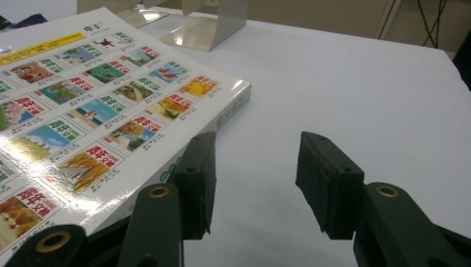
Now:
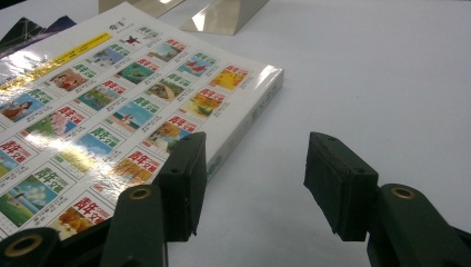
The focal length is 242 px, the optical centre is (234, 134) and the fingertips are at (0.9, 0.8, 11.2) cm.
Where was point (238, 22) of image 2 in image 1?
[213, 41]
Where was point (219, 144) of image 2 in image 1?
[181, 145]
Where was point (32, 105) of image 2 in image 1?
out of view
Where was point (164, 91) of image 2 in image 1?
[133, 93]
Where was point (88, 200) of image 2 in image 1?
[34, 191]
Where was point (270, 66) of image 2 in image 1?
[239, 80]
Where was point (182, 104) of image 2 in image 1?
[149, 106]
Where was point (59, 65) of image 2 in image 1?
[24, 57]
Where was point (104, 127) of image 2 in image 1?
[65, 120]
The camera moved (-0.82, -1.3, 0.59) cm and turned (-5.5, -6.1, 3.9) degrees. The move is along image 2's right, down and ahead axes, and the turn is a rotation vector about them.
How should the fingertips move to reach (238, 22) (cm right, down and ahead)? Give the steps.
In image 1: (213, 41)
Lens distortion: small
With the camera's turn undone = (213, 41) rotated by (5.5, 6.1, -3.9) degrees = (231, 15)
Disparity in x = 231 - 238 = -7 px, too small to triangulate
Depth ≈ 30.6 cm
Right of the camera = (x - centre x) · depth / focal length = (238 - 234) · 30.6 / 242 = 0.5 cm
Down from the camera = (y - centre y) · depth / focal length = (22 - 134) · 30.6 / 242 = -14.2 cm
From the fingertips = (right, down, depth) - fingertips = (0.5, -14.2, 30.6) - (0.9, 0.8, 11.2) = (-0.4, -15.0, 19.4) cm
Would the fingertips close on that exact spot? no
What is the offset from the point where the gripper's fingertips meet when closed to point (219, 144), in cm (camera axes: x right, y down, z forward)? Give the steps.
In image 1: (181, 145)
Lens distortion: small
With the camera's turn undone = (181, 145) rotated by (5.5, 6.1, -3.9) degrees = (208, 124)
Disparity in y = 124 - 144 = -20 px
Pixels from centre = 124 - 134 = -10 px
Depth = (focal length · move down - pixels from centre · move ahead) / disparity = (242 · (-1.3) - (-10) · 0.59) / (-20) = (-314.6 - (-5.9)) / (-20) = -308.7 / (-20) = 15.4 cm
Right of the camera = (x - centre x) · depth / focal length = (219 - 234) · 15.4 / 242 = -1.0 cm
Down from the camera = (y - centre y) · depth / focal length = (144 - 134) · 15.4 / 242 = 0.6 cm
From the fingertips = (right, down, depth) - fingertips = (-1.0, 0.6, 15.4) - (0.9, 0.8, 11.2) = (-1.9, -0.2, 4.2) cm
Would the fingertips close on that exact spot? no
